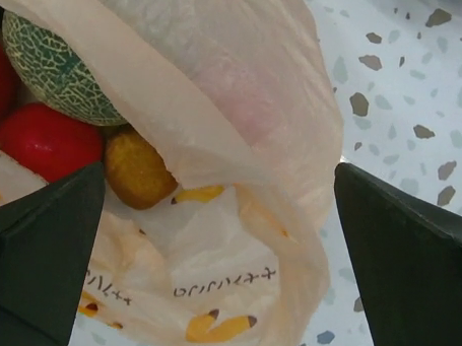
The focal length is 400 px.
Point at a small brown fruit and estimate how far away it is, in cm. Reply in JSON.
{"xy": [136, 168], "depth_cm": 29.5}
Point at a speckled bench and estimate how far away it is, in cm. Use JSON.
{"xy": [417, 97], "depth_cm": 34.5}
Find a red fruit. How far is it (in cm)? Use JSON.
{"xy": [42, 140], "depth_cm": 26.6}
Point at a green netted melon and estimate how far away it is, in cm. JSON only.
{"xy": [57, 72], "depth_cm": 22.7}
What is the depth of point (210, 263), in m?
0.233
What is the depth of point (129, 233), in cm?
26.2
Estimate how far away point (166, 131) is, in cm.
17.9
